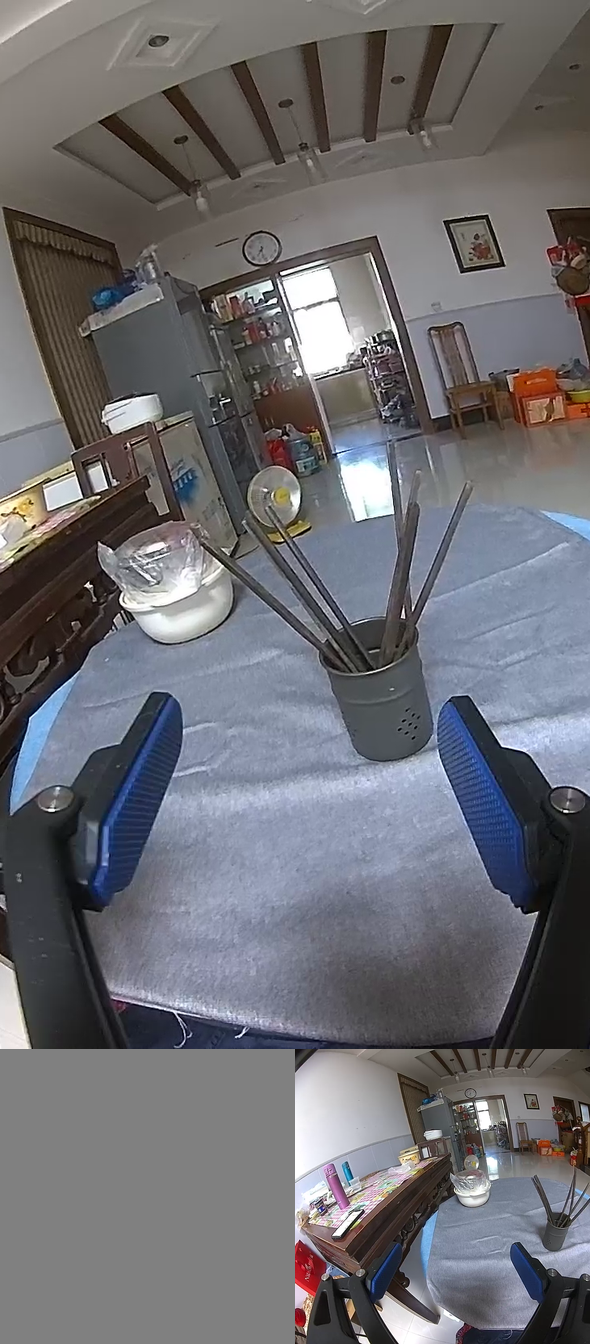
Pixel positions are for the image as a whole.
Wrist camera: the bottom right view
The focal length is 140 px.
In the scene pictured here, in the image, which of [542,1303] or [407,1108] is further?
[407,1108]

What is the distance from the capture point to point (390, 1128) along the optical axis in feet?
6.212

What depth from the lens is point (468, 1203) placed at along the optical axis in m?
0.647

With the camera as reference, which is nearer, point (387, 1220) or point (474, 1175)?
point (387, 1220)

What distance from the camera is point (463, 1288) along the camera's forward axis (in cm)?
30.6

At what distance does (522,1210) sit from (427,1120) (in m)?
2.935

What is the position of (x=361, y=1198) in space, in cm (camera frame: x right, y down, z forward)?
(-38.7, 0.6, 58.6)

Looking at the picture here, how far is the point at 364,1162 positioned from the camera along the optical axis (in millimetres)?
1442

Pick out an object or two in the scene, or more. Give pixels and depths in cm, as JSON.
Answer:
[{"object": "white bowl", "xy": [472, 1198], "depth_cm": 61.8}, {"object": "wooden sideboard", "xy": [401, 1205], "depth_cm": 50.8}]

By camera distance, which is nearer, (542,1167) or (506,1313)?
(506,1313)

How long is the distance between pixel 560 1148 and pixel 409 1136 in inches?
166.32

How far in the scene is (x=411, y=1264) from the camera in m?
1.201

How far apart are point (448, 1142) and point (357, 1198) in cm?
213.8

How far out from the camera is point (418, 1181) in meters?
0.620

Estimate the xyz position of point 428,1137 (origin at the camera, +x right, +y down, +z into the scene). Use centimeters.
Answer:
(-26.6, -105.8, 236.1)

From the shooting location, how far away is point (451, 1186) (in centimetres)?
106.6

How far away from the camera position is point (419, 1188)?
64.3 cm

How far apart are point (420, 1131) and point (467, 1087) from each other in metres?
2.641
